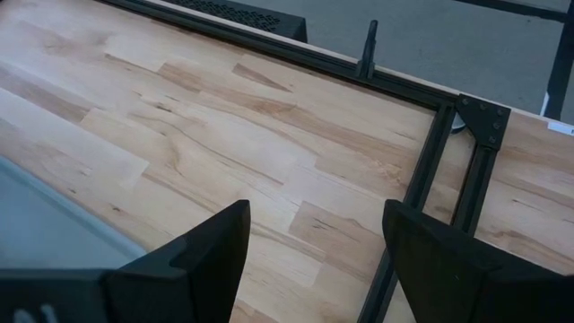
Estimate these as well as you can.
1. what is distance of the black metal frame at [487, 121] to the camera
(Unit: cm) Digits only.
34.4
